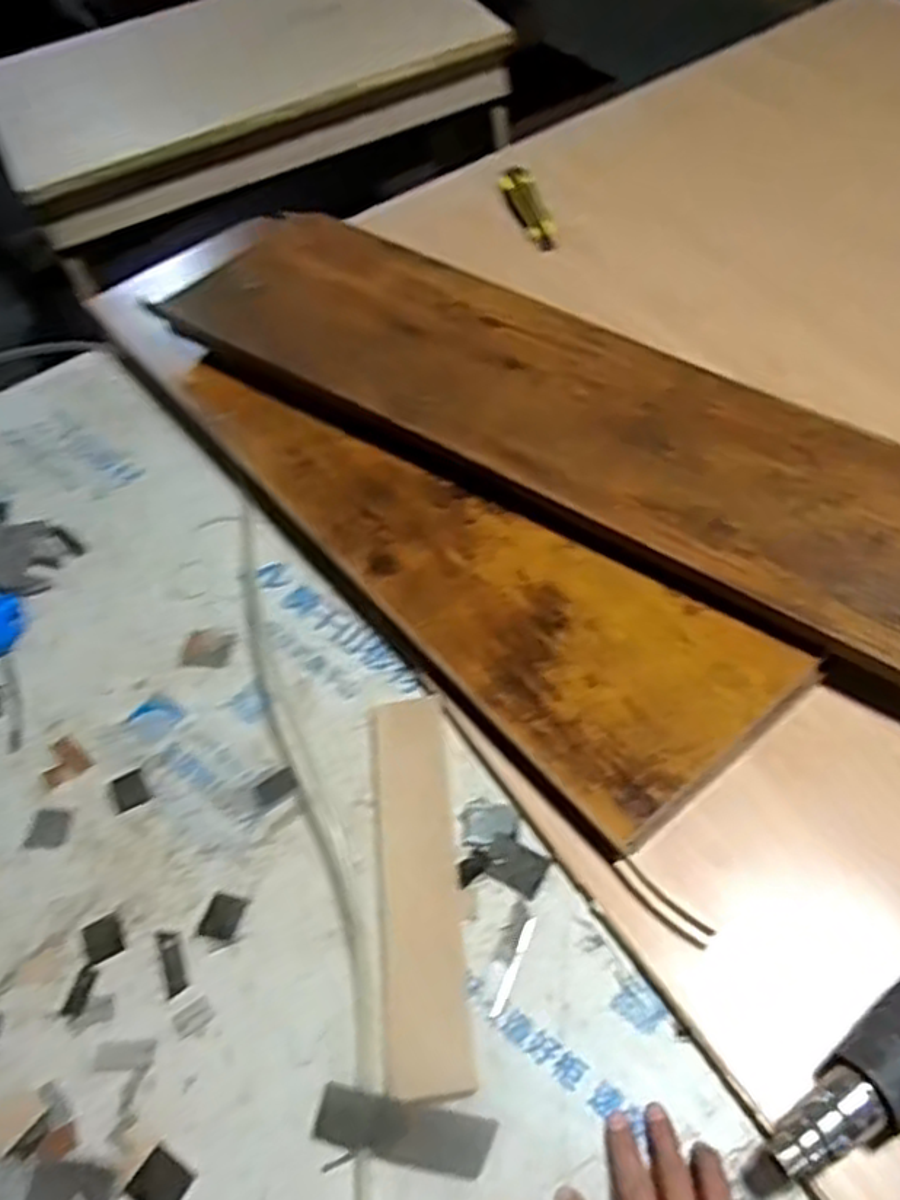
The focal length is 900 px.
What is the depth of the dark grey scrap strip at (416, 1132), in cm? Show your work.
Edges: (317, 1112), (489, 1151)
Physical size ≈ 11.6 cm
Apparent size = √((489 - 317)² + (1151 - 1112)²) = 176 px
Distance from the camera = focal length · physical size / apparent size = 900 · 11.6 / 176 = 59.3 cm
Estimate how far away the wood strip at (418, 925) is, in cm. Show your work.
Edges: (401, 699), (431, 1102)
Physical size ≈ 30.7 cm
Apparent size = √((431 - 401)² + (1102 - 699)²) = 404 px
Distance from the camera = focal length · physical size / apparent size = 900 · 30.7 / 404 = 68.4 cm
